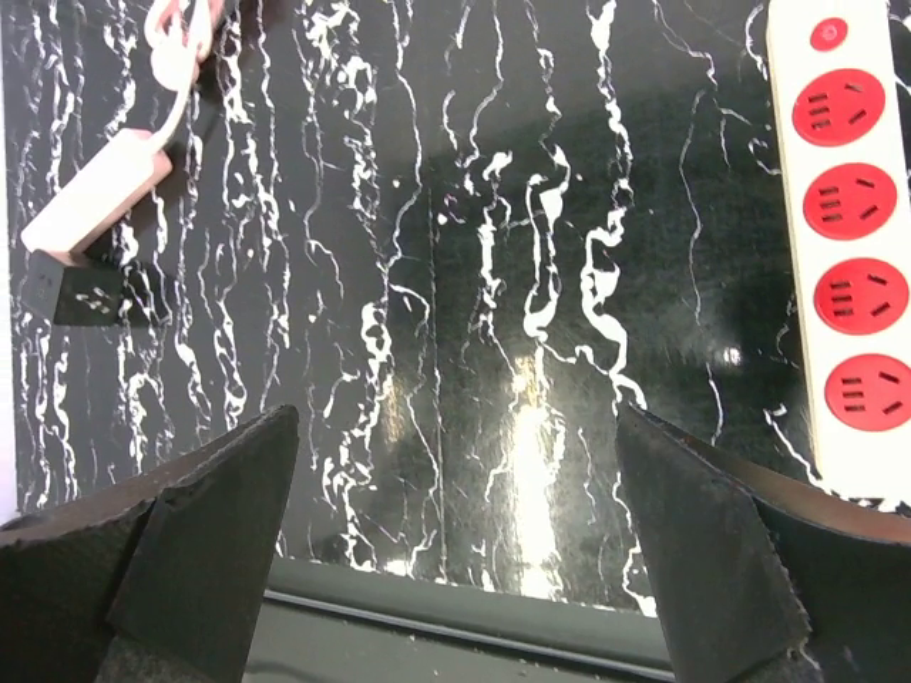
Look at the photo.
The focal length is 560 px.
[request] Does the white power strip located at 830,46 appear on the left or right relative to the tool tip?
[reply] right
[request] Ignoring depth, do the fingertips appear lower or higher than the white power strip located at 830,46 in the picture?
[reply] lower
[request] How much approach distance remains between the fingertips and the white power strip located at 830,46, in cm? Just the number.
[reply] 19.4
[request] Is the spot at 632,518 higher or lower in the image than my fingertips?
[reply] lower
